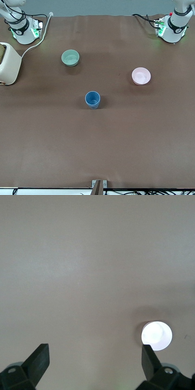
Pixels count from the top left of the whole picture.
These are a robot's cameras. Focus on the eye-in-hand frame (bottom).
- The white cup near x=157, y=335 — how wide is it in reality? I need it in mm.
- approx. 123 mm
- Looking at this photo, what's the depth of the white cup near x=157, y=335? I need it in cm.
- approx. 64.7 cm
